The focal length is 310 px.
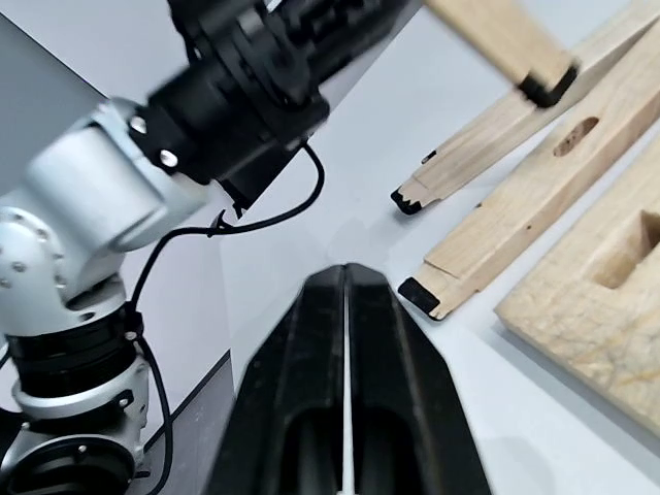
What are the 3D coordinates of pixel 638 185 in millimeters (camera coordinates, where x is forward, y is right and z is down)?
(133, 131, -33)

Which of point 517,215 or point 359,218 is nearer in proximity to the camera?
point 517,215

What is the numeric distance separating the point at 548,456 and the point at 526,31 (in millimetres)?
190

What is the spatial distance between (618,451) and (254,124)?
7.54 inches

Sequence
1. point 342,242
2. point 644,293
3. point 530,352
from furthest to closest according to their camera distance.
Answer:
point 342,242
point 530,352
point 644,293

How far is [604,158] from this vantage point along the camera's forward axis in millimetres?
164

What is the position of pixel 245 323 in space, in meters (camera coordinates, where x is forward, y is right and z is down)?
(0.373, -0.105, 0.072)

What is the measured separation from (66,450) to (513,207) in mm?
293

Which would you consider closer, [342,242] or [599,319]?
[599,319]

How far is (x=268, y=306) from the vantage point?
357 mm

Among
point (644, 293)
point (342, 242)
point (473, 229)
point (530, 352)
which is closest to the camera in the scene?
point (644, 293)

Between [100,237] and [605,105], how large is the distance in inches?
10.60

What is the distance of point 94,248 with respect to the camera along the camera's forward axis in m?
0.146

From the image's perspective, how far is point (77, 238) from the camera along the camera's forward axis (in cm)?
14.6

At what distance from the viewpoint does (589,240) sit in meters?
0.136

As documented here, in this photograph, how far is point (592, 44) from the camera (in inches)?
8.24

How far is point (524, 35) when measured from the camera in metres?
0.151

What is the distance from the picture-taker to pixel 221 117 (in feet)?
0.454

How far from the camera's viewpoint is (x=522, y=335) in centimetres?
13.6

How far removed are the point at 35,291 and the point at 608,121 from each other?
1.009 ft

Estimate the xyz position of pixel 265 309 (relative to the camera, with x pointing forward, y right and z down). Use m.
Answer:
(0.358, -0.078, 0.054)

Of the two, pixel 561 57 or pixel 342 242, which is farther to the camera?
pixel 342 242

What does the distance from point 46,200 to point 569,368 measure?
228 millimetres
